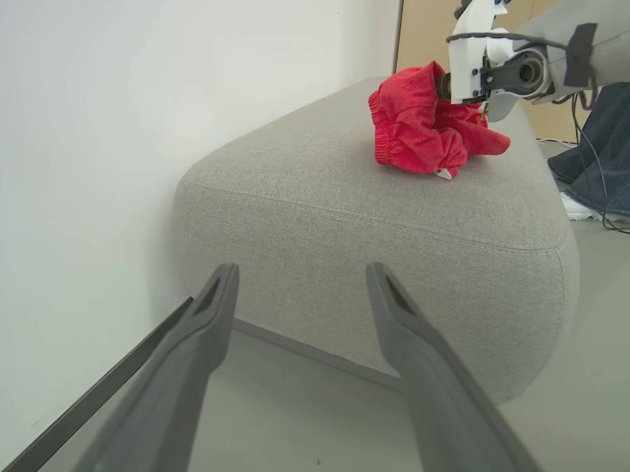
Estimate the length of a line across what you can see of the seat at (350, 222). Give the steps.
True span ~ 52.2 cm
Endpoints: (177, 186), (579, 270)
Span in the image = sqrt((579 - 177)**2 + (270 - 186)**2) = 411 px
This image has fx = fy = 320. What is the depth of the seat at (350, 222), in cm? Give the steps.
Depth = focal length * true span / span in the image = 320 * 52.2 / 411 = 40.6 cm
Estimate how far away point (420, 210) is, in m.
0.359
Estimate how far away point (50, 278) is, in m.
0.408
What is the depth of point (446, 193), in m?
0.367
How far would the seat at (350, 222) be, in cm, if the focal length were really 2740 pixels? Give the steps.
Depth = focal length * true span / span in the image = 2740 * 52.2 / 411 = 348.0 cm
